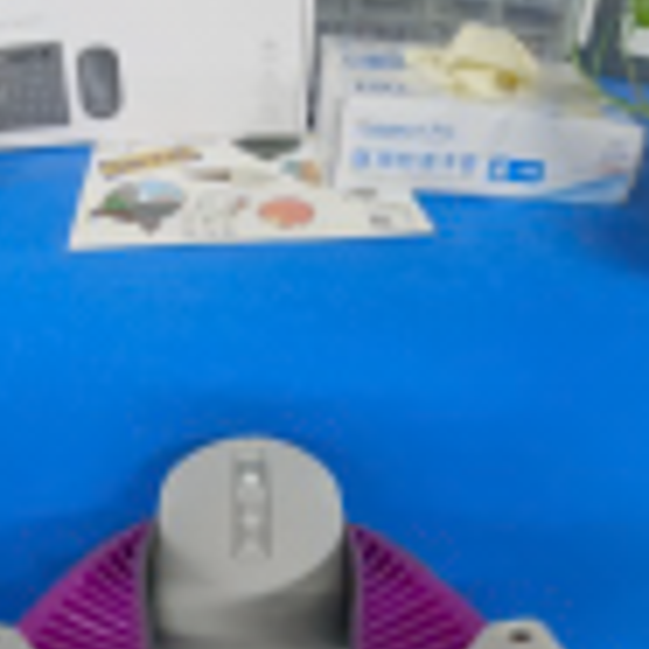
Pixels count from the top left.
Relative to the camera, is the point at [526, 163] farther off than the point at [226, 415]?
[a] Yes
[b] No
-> [a] Yes
